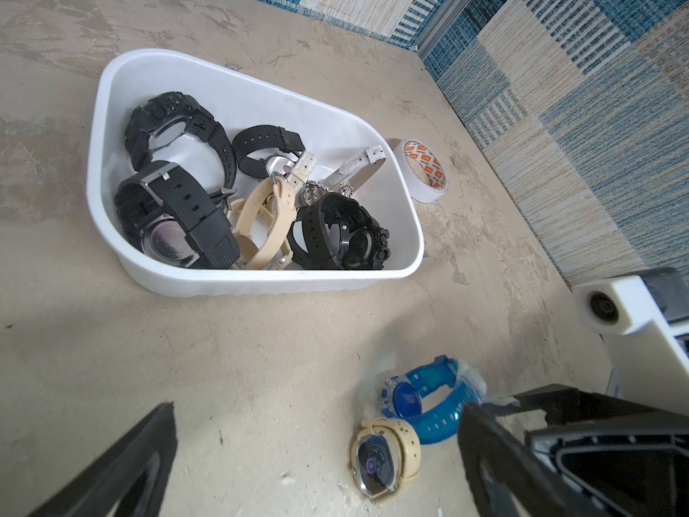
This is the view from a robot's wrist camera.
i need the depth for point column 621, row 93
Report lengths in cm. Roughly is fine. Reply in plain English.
Point column 621, row 93 is at a depth of 50 cm.
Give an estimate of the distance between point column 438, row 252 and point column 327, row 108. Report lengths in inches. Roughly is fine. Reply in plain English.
distance from point column 438, row 252 to point column 327, row 108 is roughly 9 in
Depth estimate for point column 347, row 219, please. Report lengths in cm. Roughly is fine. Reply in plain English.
The depth of point column 347, row 219 is 27 cm.
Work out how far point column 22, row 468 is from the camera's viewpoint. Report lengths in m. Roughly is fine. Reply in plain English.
The z-distance from the camera to point column 22, row 468 is 0.12 m.
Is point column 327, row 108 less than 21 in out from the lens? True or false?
True
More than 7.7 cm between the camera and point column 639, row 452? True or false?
True
